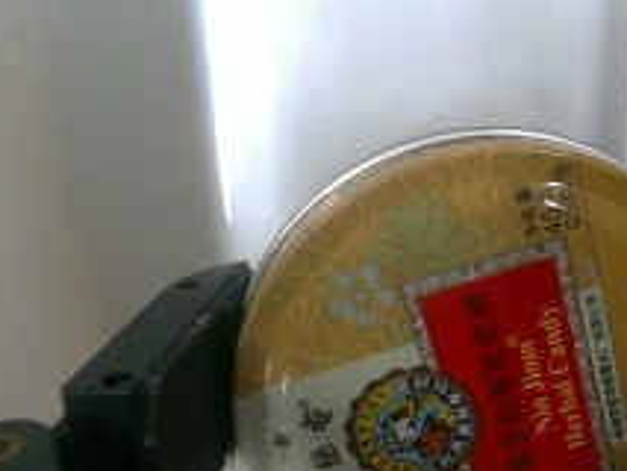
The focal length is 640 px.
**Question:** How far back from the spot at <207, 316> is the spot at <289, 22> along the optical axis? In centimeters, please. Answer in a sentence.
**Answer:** The distance from the camera to the spot at <289, 22> minus the distance to the spot at <207, 316> comes out to 4.4 cm.

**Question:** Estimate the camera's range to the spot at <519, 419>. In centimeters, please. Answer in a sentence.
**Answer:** From the lens, the spot at <519, 419> is about 8.0 cm away.

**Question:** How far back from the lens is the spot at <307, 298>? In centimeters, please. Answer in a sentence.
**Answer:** The spot at <307, 298> is at a depth of 8.0 cm.

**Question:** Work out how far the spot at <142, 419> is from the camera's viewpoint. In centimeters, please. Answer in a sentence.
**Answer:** From the lens, the spot at <142, 419> is about 6.8 cm away.

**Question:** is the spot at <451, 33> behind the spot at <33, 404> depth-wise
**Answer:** No

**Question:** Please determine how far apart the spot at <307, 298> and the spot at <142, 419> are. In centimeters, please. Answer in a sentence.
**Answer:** The distance of the spot at <307, 298> from the spot at <142, 419> is about 2.4 cm.

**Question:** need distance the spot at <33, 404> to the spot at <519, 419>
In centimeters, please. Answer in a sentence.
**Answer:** As the crow flies, the spot at <33, 404> to the spot at <519, 419> is 12.7 cm.

